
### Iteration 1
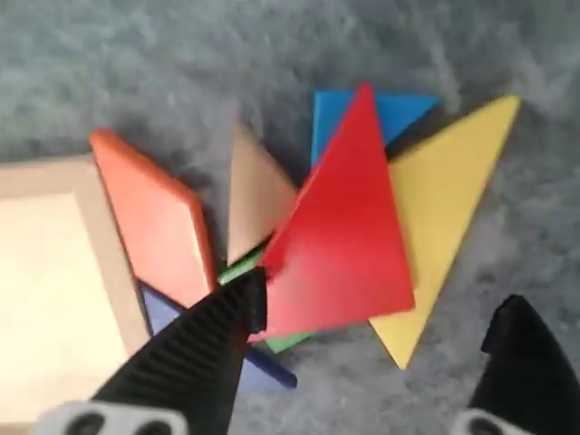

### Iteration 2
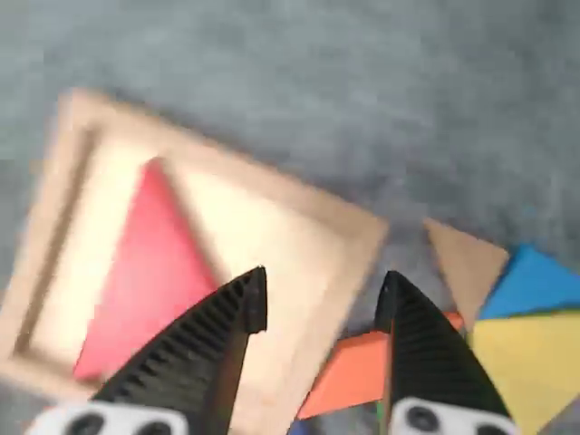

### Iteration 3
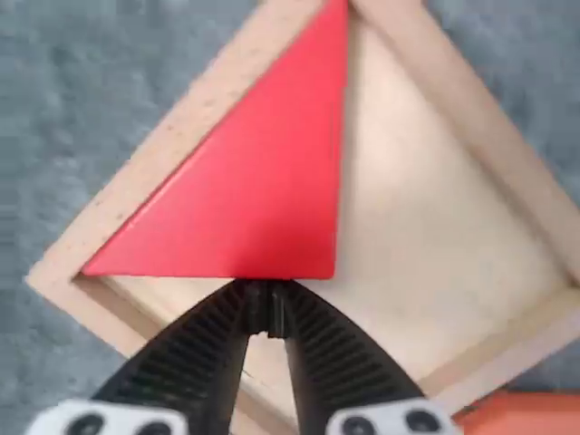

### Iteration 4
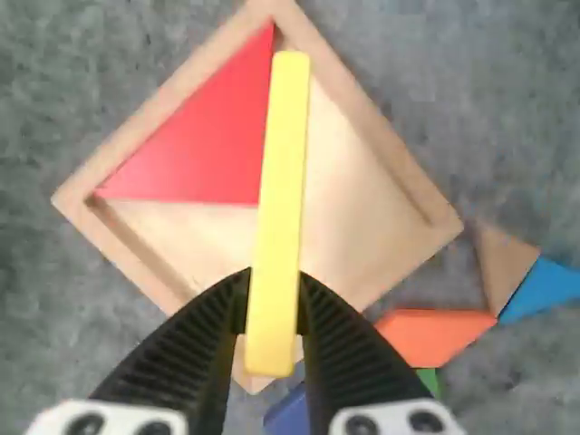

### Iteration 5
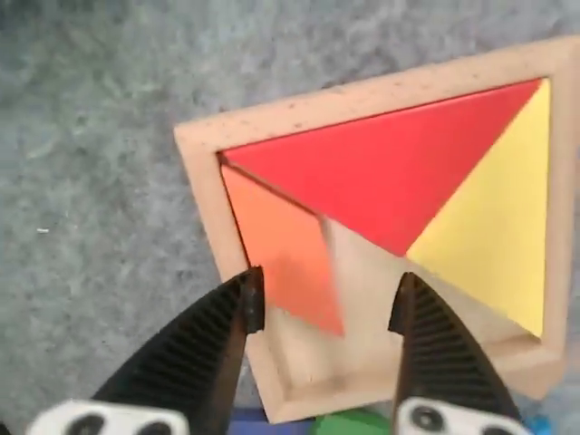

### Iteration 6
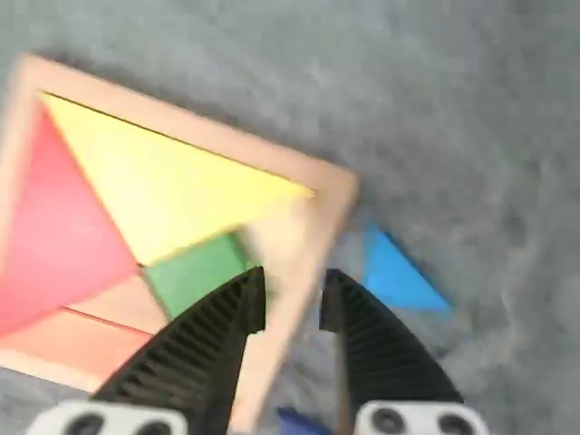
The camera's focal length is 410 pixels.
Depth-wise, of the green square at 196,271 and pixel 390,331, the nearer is pixel 390,331.
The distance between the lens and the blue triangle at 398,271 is 16.6 centimetres.
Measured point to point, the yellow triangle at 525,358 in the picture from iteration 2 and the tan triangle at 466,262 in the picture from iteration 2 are 4.3 centimetres apart.
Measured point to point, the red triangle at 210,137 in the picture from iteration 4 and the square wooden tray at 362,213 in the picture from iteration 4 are 7.3 centimetres apart.
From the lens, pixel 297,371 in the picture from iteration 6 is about 18.2 centimetres away.
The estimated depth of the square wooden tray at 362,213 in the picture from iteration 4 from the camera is 17.9 centimetres.
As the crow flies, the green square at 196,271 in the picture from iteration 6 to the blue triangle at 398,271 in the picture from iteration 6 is 8.1 centimetres.
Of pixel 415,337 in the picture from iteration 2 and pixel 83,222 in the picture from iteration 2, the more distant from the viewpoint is pixel 83,222 in the picture from iteration 2.
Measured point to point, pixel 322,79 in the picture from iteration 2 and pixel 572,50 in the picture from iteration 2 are 9.1 centimetres apart.
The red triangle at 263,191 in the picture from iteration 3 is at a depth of 12.0 centimetres.
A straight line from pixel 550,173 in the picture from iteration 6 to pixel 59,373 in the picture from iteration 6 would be 21.4 centimetres long.
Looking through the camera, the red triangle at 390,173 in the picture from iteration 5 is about 14.0 centimetres away.
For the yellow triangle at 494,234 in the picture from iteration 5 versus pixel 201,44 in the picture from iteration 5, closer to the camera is pixel 201,44 in the picture from iteration 5.
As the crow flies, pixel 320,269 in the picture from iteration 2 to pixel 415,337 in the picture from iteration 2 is 6.8 centimetres.
